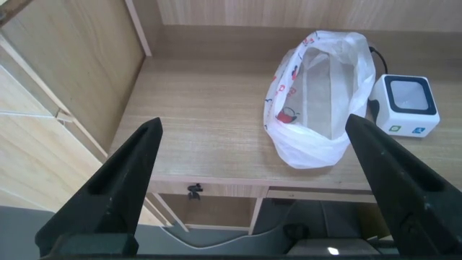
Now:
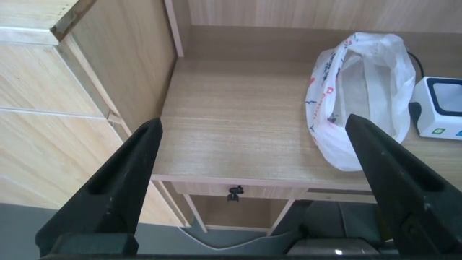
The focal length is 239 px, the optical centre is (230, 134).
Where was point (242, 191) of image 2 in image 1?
[201, 189]
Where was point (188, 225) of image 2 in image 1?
[169, 225]
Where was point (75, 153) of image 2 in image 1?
[36, 152]
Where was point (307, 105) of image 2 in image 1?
[266, 103]
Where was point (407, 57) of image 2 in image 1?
[369, 55]
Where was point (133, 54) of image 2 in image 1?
[87, 53]
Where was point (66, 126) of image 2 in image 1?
[19, 125]
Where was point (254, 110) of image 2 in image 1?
[216, 109]
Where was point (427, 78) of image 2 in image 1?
[385, 76]
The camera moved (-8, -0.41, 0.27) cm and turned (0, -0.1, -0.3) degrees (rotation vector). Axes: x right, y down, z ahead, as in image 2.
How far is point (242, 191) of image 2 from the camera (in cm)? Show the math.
Match in image 1: (201, 189)
Lens distortion: small
Without the rotation = (201, 189) rotated by (0, 0.1, 0.3) degrees = (201, 189)
Parallax in x = 201 - 242 = -41 px
Pixels from centre = 201 - 230 = -29 px
Depth = (focal length · move right - pixels from centre · move ahead) / parallax = (239 · (-8) - (-29) · 0.27) / (-41) = (-1912 - (-7.83)) / (-41) = -1904.17 / (-41) = 46.4 cm
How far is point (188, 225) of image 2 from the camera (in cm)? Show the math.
Match in image 1: (169, 225)
Lens distortion: small
Without the rotation = (169, 225) rotated by (0, 0.1, 0.3) degrees = (169, 225)
Parallax in x = 169 - 188 = -19 px
Pixels from centre = 169 - 230 = -61 px
Depth = (focal length · move right - pixels from centre · move ahead) / parallax = (239 · (-8) - (-61) · 0.27) / (-19) = (-1912 - (-16.47)) / (-19) = -1895.53 / (-19) = 99.8 cm
